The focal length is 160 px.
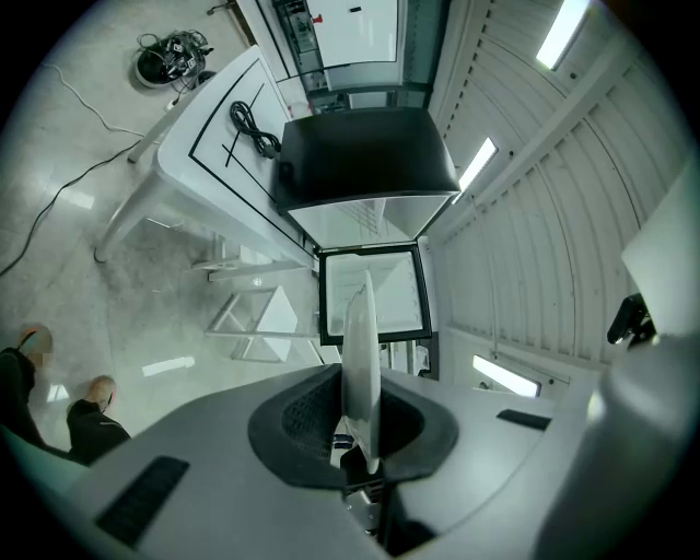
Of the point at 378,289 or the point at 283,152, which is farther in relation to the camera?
the point at 378,289

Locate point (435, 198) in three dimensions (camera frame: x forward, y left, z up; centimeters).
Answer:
(42.3, -24.8, 23.7)

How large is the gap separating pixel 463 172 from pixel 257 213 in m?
3.213

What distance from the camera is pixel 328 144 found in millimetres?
378

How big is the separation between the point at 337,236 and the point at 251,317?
1132 millimetres

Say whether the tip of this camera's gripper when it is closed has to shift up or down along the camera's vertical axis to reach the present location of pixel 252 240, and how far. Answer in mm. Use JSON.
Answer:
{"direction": "up", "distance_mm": 157}

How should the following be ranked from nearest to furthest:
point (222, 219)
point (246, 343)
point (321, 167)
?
point (222, 219), point (321, 167), point (246, 343)

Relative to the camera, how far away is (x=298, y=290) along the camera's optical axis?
231.3 centimetres

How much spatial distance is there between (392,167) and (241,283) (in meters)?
1.374

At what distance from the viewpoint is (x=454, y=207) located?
281.1cm

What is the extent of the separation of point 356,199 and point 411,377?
15.14 inches

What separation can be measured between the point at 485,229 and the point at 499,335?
5.298ft

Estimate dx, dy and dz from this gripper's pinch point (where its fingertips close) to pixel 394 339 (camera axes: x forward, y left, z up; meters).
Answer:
(0.520, -0.166, -0.187)

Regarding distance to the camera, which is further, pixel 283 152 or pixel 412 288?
pixel 412 288

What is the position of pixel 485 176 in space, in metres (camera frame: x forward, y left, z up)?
(1.812, -1.988, 1.528)

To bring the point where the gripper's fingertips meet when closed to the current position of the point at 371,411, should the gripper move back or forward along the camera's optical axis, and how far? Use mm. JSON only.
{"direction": "back", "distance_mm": 39}

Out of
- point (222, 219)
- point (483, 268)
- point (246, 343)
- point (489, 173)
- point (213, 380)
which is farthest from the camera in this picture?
point (483, 268)

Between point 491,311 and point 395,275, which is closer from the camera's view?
point 395,275

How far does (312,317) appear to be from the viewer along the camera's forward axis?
270.2 centimetres

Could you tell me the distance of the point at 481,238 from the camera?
221.9 centimetres

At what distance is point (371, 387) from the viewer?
0.076 metres

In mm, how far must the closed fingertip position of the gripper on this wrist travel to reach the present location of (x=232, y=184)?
370

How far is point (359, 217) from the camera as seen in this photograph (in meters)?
0.755

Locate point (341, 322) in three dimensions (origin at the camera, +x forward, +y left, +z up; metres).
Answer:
(0.665, 0.036, -0.175)

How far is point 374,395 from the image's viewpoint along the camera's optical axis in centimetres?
7.4

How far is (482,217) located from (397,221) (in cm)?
242.0

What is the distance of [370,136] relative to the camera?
369 millimetres
